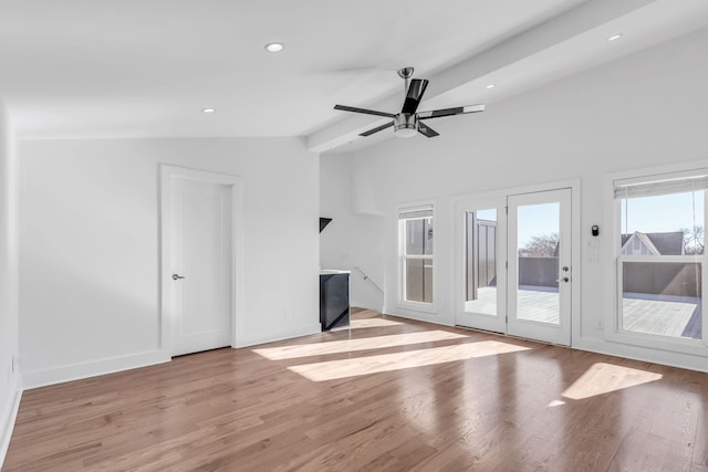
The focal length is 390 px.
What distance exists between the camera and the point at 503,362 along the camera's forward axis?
431cm

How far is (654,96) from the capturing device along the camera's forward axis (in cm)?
427

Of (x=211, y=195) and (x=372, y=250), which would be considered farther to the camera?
(x=372, y=250)

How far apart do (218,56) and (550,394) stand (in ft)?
12.3

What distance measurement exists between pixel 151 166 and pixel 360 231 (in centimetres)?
478

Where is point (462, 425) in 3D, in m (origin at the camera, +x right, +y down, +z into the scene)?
(0.78, 1.35, 2.76)

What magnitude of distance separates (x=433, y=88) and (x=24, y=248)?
13.9 ft

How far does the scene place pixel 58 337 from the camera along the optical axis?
3621 mm

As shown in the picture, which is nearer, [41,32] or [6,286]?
[41,32]

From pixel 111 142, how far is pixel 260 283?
2379 mm

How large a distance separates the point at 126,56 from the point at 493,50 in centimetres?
304

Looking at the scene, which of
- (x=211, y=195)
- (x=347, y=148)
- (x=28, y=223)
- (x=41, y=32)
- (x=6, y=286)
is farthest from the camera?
(x=347, y=148)

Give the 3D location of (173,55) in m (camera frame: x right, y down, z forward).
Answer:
(-1.11, -1.11, 2.37)

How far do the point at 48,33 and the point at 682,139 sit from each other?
213 inches

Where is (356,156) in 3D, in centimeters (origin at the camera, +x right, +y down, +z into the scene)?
(6, -171, 827)

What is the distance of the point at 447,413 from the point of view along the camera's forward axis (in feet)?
9.70

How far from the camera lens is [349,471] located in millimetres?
2205

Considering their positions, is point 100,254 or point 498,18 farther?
point 100,254

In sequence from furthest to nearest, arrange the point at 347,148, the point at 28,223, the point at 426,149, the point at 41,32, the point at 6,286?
the point at 347,148 > the point at 426,149 > the point at 28,223 > the point at 6,286 > the point at 41,32

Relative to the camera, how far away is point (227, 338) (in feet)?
16.3

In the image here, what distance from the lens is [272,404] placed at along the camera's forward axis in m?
3.17

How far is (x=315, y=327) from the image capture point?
582 centimetres

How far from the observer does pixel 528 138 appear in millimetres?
5355
